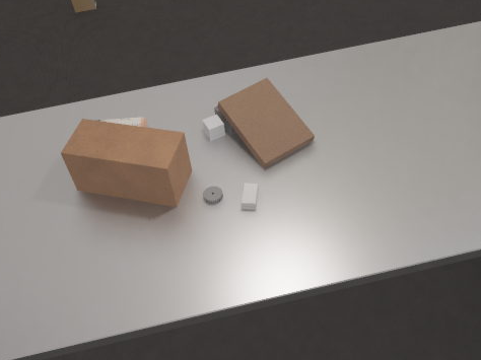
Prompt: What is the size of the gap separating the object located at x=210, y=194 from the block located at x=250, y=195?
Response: 0.043 meters.

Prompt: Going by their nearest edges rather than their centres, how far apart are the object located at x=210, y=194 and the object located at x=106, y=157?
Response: 0.047 meters.

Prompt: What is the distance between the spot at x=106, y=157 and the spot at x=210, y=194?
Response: 0.228 meters.

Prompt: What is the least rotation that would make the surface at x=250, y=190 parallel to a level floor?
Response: 0 degrees.

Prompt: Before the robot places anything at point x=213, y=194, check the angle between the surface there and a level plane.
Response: 1 degree.

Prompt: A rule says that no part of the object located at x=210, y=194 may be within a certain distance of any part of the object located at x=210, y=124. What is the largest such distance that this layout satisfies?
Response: 0.145 meters.

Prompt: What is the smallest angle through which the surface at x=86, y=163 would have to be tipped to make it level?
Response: 90 degrees.

